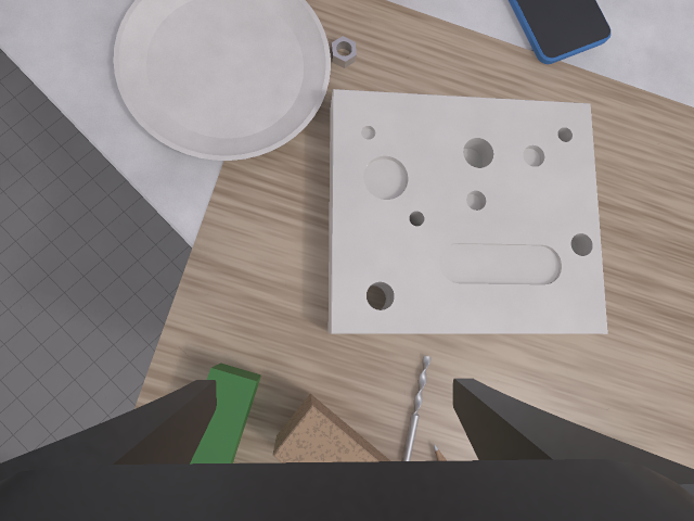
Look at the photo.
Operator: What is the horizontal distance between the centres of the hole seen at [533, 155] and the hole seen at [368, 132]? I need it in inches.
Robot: 5 in.
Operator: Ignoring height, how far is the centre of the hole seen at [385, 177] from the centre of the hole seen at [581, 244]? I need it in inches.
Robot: 6 in.
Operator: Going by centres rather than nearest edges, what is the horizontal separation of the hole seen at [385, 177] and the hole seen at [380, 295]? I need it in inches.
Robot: 3 in.
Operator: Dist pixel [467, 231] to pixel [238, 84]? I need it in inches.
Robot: 8 in.
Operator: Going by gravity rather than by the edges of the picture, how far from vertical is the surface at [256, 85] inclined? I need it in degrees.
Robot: 90°.
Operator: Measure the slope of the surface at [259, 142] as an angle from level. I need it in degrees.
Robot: 27°.
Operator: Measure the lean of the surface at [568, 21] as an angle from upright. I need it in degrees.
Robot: 90°.
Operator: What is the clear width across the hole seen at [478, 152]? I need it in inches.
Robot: 1 in.
